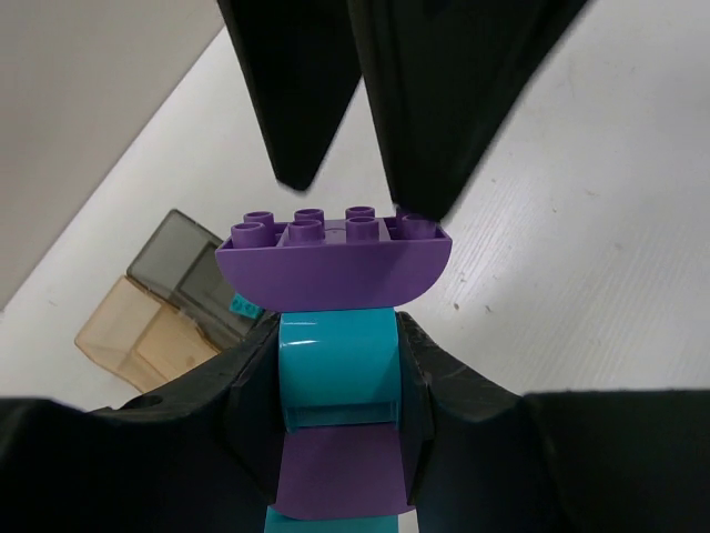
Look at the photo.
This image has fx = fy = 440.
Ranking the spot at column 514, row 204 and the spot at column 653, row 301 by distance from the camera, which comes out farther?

The spot at column 514, row 204

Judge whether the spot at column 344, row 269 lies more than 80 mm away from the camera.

Yep

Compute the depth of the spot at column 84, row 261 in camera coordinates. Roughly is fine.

Around 529 mm

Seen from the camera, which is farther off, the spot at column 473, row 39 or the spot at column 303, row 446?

The spot at column 303, row 446

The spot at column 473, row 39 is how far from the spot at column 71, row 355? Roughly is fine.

Around 554 mm

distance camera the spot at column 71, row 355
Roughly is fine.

Around 485 mm

